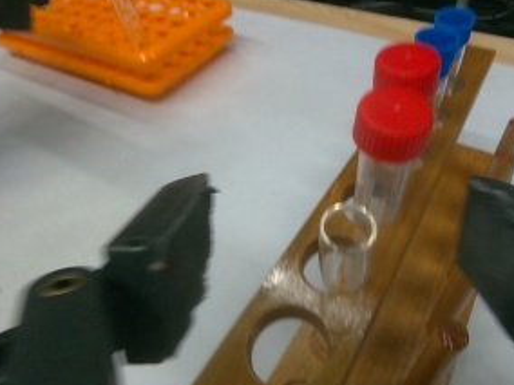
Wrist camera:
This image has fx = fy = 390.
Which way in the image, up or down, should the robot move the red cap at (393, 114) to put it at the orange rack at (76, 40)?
Up
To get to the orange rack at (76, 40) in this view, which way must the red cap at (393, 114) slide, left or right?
Left
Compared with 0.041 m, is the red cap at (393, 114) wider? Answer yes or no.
No
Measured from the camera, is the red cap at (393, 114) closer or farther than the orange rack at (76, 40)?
Closer
